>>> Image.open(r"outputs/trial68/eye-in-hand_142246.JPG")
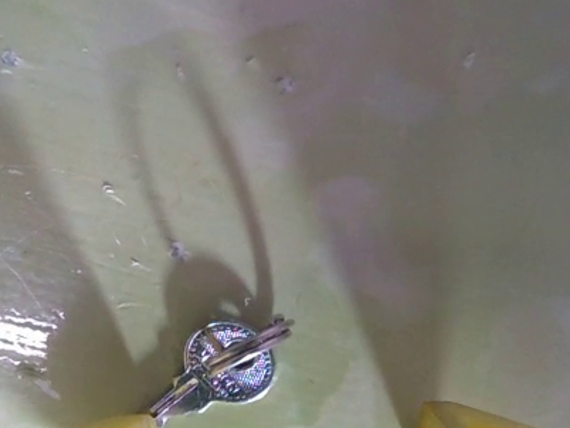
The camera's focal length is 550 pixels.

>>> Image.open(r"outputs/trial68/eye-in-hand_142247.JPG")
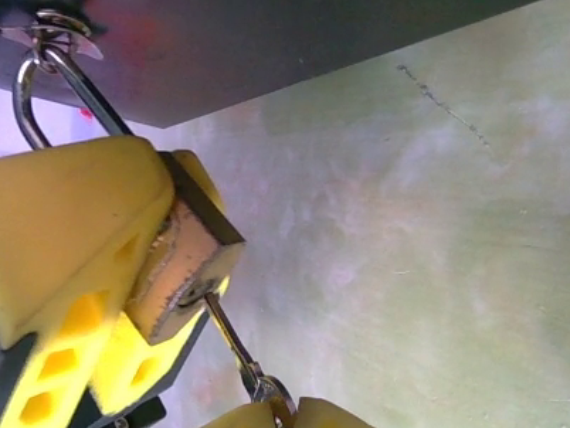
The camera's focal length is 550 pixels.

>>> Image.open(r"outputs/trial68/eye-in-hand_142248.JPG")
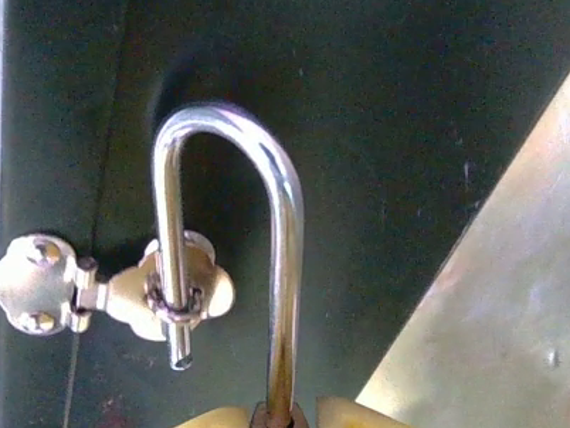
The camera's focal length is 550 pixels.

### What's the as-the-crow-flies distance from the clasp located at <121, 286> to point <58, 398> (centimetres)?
4.1

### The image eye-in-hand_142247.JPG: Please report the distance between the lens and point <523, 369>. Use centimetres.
11.0

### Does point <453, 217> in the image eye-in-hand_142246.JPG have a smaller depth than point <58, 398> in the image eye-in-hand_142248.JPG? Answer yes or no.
Yes.

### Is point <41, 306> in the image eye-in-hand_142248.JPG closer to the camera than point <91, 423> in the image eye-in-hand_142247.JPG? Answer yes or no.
Yes.

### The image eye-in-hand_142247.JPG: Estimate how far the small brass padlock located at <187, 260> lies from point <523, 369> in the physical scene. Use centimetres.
7.0

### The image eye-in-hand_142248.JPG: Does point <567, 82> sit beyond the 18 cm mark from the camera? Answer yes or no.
No.

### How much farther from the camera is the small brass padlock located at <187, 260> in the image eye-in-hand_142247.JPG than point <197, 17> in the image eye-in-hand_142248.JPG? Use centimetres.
3.4

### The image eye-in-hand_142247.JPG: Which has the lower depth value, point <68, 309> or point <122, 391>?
point <68, 309>

